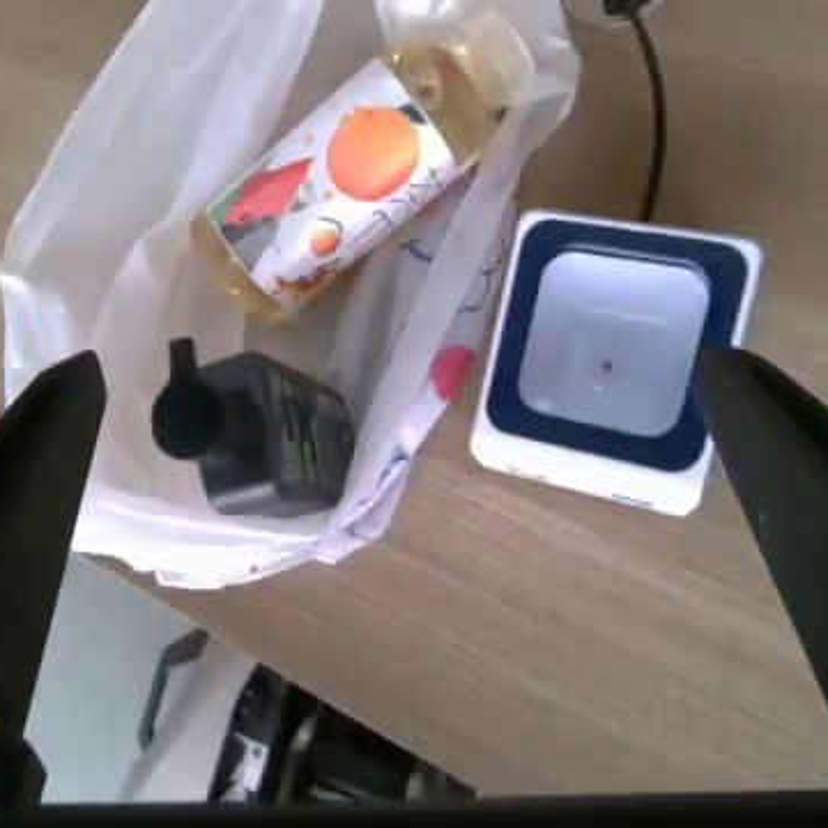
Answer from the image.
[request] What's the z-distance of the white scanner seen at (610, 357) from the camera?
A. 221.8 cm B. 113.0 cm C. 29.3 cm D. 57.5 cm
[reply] C. 29.3 cm
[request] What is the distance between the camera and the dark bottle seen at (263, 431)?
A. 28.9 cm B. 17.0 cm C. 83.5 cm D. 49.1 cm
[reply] A. 28.9 cm
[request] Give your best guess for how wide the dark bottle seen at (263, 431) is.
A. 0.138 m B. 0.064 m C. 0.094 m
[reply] B. 0.064 m
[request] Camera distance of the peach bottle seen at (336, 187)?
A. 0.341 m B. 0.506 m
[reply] A. 0.341 m
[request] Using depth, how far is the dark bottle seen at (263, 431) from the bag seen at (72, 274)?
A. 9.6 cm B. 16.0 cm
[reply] B. 16.0 cm
